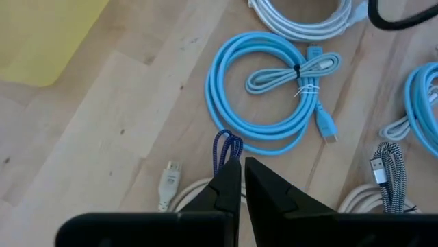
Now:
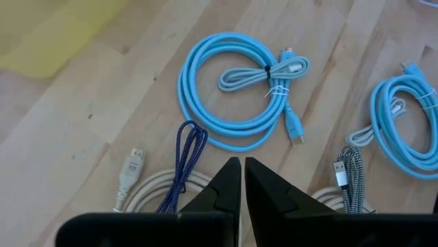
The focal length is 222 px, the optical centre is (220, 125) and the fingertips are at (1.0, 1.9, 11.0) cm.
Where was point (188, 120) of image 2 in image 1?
[222, 129]
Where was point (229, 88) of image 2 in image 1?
[258, 90]
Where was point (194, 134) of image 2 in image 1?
[229, 143]
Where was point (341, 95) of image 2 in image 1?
[372, 87]
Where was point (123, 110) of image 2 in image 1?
[153, 123]
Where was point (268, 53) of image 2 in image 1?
[296, 51]
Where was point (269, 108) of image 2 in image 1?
[301, 108]
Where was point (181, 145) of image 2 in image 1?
[218, 155]
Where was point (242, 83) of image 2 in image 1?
[271, 85]
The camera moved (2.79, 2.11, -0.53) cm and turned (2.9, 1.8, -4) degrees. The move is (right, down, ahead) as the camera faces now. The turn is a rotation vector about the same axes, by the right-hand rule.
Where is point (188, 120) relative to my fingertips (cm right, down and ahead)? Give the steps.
In image 1: (222, 129)
Lens distortion: small
Corrected for the turn = (222, 129) rotated by (-2.9, -1.8, 4) degrees = (214, 140)
Shift in x = 214 - 188 = 26 px
Pixels from centre = 214 - 220 = -6 px
Depth = (focal length × move right - pixels from centre × move ahead) / shift = (222 × 2.79 - (-6) × (-0.53)) / 26 = (619.38 - 3.18) / 26 = 616.2 / 26 = 23.7 cm
Right of the camera = (x - centre x) × depth / focal length = (188 - 220) × 23.7 / 222 = -3.4 cm
Down from the camera = (y - centre y) × depth / focal length = (120 - 125) × 23.7 / 222 = -0.5 cm
From the fingertips = (right, down, depth) - fingertips = (-3.4, -0.5, 23.7) - (1.0, 1.9, 11.0) = (-4.4, -2.4, 12.7) cm
Would the fingertips close on that exact spot? no
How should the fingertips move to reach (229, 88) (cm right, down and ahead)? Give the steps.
In image 1: (258, 90)
Lens distortion: small
Corrected for the turn = (258, 90) rotated by (-2.9, -1.8, 4) degrees = (253, 104)
Shift in x = 253 - 229 = 24 px
Pixels from centre = 253 - 220 = 33 px
Depth = (focal length × move right - pixels from centre × move ahead) / shift = (222 × 2.79 - 33 × (-0.53)) / 24 = (619.38 - (-17.49)) / 24 = 636.87 / 24 = 26.5 cm
Right of the camera = (x - centre x) × depth / focal length = (229 - 220) × 26.5 / 222 = 1.1 cm
Down from the camera = (y - centre y) × depth / focal length = (88 - 125) × 26.5 / 222 = -4.4 cm
From the fingertips = (right, down, depth) - fingertips = (1.1, -4.4, 26.5) - (1.0, 1.9, 11.0) = (0.1, -6.3, 15.5) cm
Would the fingertips close on that exact spot? no
